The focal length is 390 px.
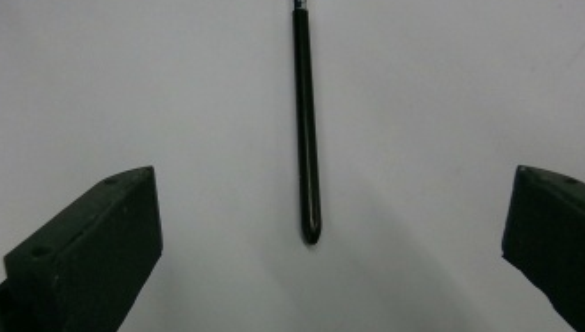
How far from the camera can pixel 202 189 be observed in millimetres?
145

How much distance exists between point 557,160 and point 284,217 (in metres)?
0.112

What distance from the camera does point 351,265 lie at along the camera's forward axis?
5.33 inches

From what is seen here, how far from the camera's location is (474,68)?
16.9 centimetres

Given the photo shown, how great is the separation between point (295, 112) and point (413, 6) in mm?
83

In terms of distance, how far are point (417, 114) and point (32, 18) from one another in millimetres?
175

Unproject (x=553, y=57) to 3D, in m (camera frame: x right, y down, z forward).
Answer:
(0.120, -0.050, 0.172)

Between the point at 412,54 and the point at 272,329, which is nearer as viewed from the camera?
the point at 272,329

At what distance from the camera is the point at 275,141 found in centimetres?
15.3

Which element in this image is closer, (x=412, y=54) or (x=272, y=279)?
(x=272, y=279)

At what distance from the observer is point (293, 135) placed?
0.154 meters

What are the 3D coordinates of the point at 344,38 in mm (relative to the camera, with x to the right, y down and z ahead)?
(24, -58, 173)

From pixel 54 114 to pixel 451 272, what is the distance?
0.163 m

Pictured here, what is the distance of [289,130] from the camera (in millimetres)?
155

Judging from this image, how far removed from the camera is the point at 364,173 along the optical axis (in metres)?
0.149

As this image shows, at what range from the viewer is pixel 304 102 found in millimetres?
157

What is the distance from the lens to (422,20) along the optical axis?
0.178 meters

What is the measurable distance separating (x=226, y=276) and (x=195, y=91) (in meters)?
0.076

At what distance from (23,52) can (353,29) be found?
5.69 inches

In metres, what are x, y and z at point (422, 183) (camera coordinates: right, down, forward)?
(0.050, 0.007, 0.148)
